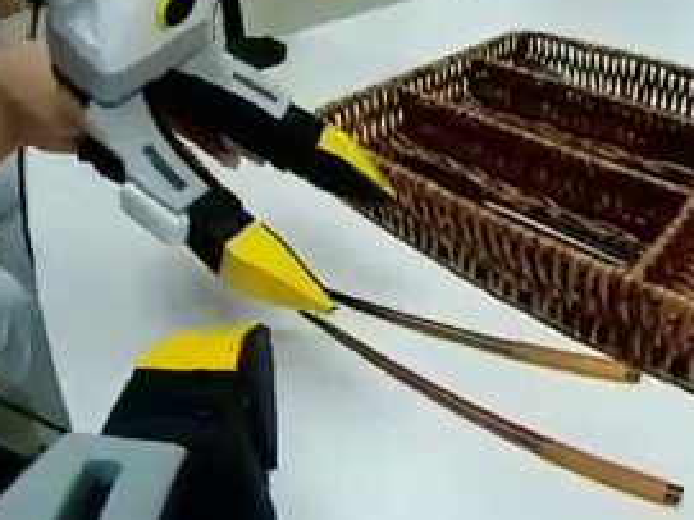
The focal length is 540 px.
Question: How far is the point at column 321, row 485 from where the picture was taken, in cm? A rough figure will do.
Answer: 22 centimetres

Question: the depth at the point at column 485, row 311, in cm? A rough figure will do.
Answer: 28 centimetres

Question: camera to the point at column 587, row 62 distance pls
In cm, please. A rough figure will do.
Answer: 43 centimetres

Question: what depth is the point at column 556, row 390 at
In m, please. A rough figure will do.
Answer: 0.23 metres

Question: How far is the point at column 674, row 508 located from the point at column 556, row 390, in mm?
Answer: 79 millimetres

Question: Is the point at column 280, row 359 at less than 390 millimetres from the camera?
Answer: yep

